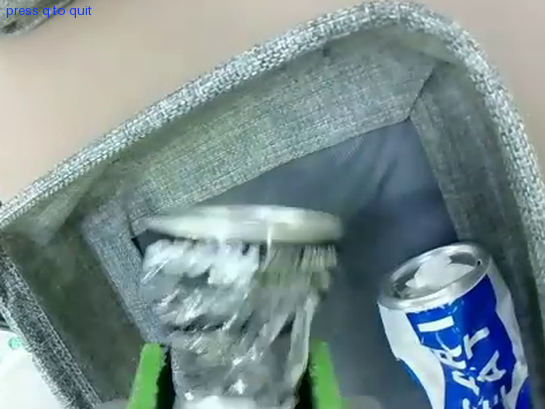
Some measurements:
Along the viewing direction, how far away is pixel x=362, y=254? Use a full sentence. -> In camera coordinates, pixel x=362, y=254 has a depth of 9.0 inches.
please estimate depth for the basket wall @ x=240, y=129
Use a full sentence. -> From where the picture was taken, the basket wall @ x=240, y=129 is about 8.7 inches away.
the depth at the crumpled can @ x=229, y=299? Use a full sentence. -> The crumpled can @ x=229, y=299 has a depth from the camera of 4.8 inches.
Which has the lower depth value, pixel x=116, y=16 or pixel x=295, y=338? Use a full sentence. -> Depth-wise, of pixel x=116, y=16 and pixel x=295, y=338, the nearer is pixel x=295, y=338.
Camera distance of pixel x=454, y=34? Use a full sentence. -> In this image, the depth of pixel x=454, y=34 is roughly 4.6 inches.
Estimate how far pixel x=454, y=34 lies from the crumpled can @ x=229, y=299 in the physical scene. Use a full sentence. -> The vector from the crumpled can @ x=229, y=299 to pixel x=454, y=34 has a length of 3.6 inches.
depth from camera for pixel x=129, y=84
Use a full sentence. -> In this image, the depth of pixel x=129, y=84 is roughly 9.5 inches.
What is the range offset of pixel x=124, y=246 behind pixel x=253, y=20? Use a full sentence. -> Relative to pixel x=253, y=20, pixel x=124, y=246 is further back by 1.9 inches.
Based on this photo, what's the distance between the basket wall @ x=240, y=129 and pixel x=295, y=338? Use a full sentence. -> A straight line from the basket wall @ x=240, y=129 to pixel x=295, y=338 would be 4.7 inches long.
